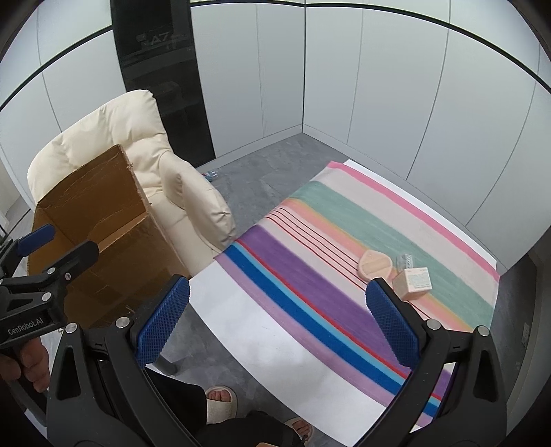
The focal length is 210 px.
1. Which is closer: point [339, 325], point [303, 181]?
Point [339, 325] sits closer.
2. hey which is further back, the striped counter located at [310, 285] or point [402, 239]
That's point [402, 239].
3. Along the viewing direction, how far away is point [218, 74]? In cm, please.
Its depth is about 91.8 centimetres.
4. Point [398, 293] closer than point [285, 365]?
No
5. Determine whether point [356, 181] is located at a distance greater than 85 centimetres from the camera.
No
